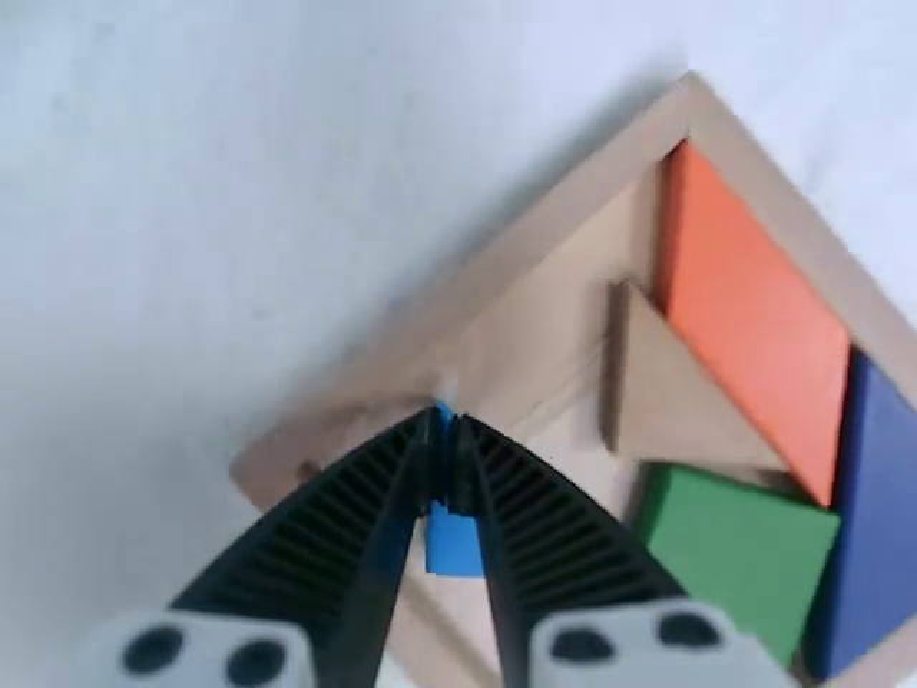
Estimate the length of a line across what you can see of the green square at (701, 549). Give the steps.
True size ≈ 3.6 cm
Opposite edges: (634, 526), (815, 589)
Apparent size = √((815 − 634)² + (589 − 526)²) = 192 px
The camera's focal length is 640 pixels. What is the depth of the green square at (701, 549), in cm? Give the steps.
Distance from the camera = focal length × true size ÷ apparent size = 640 × 3.6 ÷ 192 = 12.0 cm
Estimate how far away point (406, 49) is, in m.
0.123
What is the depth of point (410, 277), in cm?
12.7
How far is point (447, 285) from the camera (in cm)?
12.4
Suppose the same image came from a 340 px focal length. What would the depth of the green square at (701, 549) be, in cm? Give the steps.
Distance from the camera = focal length × true size ÷ apparent size = 340 × 3.6 ÷ 192 = 6.4 cm
